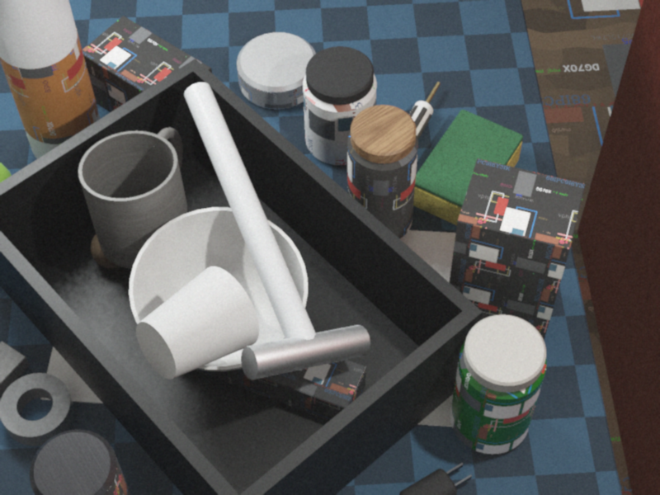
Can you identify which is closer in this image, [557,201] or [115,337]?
[557,201]

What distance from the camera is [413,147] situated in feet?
3.47

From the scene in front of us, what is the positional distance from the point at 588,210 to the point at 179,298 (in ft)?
3.43

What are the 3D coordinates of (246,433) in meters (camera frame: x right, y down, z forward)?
(-0.074, 0.163, 1.037)

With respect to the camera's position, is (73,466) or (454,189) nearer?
(73,466)

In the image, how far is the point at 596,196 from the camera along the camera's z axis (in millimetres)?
1788

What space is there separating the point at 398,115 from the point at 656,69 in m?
0.54

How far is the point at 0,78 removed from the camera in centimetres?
127.9

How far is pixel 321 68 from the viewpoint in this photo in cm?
113.7

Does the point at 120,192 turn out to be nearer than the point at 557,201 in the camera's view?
No

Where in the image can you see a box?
(514,241)

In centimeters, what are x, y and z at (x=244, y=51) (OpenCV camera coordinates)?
(-9.0, -20.7, 124.9)

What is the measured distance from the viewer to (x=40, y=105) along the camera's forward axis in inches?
44.35

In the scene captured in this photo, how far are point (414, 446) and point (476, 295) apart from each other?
0.14 meters

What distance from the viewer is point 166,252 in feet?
3.43

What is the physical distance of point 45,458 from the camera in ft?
2.95

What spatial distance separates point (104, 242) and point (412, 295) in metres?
0.28

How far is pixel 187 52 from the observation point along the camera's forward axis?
129.7cm
